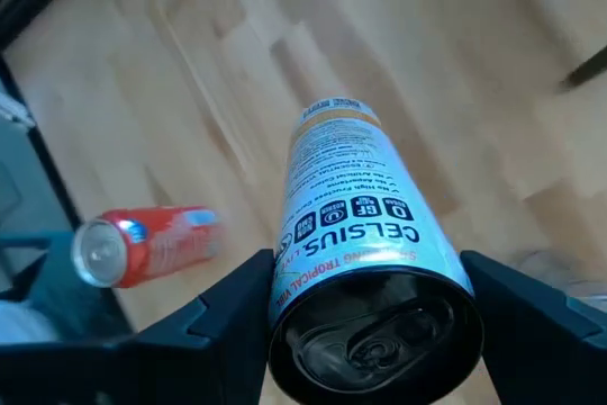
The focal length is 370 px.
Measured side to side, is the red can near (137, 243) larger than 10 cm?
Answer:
No
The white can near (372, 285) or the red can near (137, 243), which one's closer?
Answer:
white can
